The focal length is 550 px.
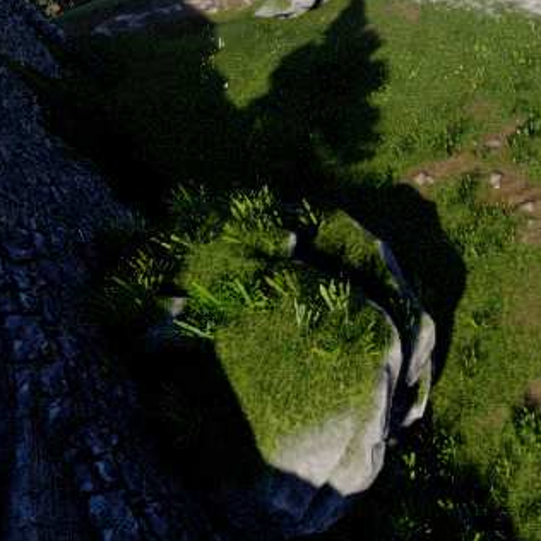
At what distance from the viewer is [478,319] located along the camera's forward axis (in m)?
10.1

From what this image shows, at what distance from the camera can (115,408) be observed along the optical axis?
8383 mm

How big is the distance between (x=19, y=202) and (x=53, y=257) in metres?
1.39

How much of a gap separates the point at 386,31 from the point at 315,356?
15781mm

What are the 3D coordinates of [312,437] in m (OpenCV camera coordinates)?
(0.59, 2.14, 7.04)

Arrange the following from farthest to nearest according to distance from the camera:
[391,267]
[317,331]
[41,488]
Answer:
[391,267] > [317,331] > [41,488]

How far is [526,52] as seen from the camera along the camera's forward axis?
14878mm

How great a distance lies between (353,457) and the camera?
705 centimetres

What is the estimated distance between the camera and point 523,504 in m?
8.03

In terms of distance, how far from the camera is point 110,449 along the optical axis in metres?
7.65

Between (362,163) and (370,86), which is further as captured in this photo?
(370,86)

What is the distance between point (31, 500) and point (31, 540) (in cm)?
47

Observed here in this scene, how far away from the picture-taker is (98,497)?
6935 mm

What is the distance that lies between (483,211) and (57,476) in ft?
31.9

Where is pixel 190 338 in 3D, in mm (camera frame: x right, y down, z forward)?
(-1132, 1038, 8788)

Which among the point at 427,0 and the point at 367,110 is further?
the point at 427,0

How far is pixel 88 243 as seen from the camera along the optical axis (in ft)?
38.3

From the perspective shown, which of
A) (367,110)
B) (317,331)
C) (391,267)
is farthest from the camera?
(367,110)

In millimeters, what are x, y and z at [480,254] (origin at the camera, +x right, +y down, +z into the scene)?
(4621, -361, 11343)

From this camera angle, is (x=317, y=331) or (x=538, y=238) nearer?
(x=317, y=331)

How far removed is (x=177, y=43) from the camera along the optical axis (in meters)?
24.4

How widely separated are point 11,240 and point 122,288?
181cm

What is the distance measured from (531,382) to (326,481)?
4.43 m
